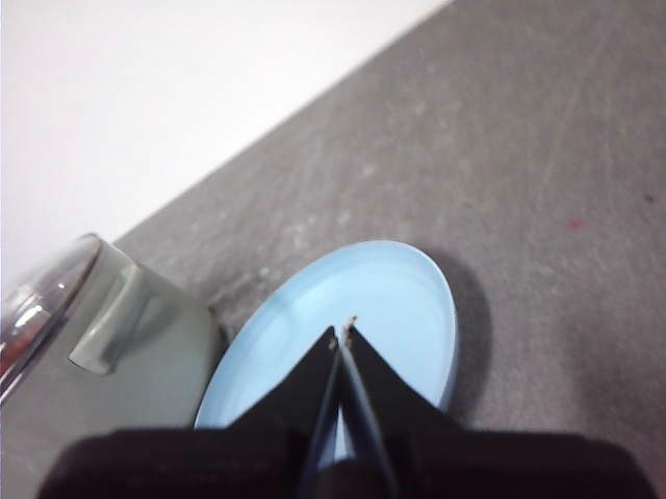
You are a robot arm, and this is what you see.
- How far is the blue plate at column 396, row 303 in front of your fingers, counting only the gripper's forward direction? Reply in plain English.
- 15.9 centimeters or so.
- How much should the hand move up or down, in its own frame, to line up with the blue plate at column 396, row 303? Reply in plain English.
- Go 7.3 centimeters down.
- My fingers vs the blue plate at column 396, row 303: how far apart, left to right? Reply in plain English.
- Roughly 3.7 centimeters right.
